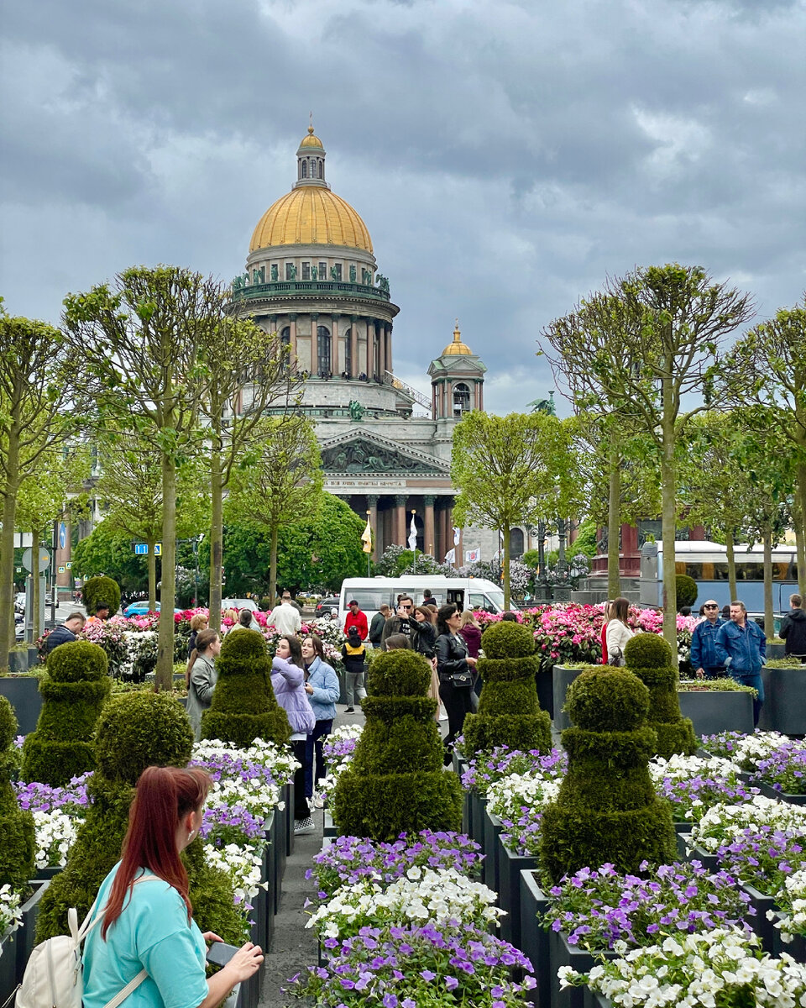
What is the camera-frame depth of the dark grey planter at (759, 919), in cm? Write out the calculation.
Edges: (744, 883), (775, 955)
True size across the line of sight ≈ 39.8 cm
Apparent size = √((775 − 744)² + (955 − 883)²) = 78 px
Focal length ≈ 1190 px
Depth = focal length × true size ÷ apparent size = 1190 × 39.8 ÷ 78 = 607.2 cm
